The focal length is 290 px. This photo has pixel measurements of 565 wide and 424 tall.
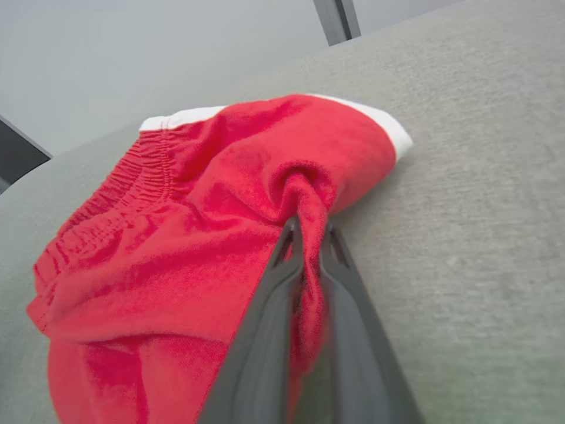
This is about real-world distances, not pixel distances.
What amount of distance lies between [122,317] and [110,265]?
0.077ft

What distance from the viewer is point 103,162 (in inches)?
13.18

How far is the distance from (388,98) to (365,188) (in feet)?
0.277

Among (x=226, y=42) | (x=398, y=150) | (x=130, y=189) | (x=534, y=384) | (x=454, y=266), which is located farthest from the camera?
(x=226, y=42)

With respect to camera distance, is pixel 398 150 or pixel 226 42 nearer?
pixel 398 150

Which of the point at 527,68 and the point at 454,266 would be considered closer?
the point at 454,266

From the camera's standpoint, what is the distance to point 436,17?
0.685ft

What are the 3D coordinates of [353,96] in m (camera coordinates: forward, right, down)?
(0.182, 0.046, -0.075)

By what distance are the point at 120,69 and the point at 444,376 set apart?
809 millimetres

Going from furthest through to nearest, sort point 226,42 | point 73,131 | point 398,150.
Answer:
point 73,131, point 226,42, point 398,150

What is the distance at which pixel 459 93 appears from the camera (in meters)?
0.141

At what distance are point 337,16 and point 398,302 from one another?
558 millimetres

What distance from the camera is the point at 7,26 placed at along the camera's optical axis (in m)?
0.644

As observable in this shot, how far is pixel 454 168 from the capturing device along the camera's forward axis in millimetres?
115

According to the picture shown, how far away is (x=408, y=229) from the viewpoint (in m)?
0.108

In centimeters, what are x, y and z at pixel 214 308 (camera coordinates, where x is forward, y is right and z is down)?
(10.8, -2.5, 3.5)

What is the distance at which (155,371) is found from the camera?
11.0cm

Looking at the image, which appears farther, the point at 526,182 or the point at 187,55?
the point at 187,55

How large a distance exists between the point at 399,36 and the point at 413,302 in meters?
0.219

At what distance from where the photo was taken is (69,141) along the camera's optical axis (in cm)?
90.0

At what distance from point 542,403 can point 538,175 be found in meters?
0.077

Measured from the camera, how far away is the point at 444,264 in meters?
0.095

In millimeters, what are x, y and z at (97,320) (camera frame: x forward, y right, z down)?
(125, -75, 44)
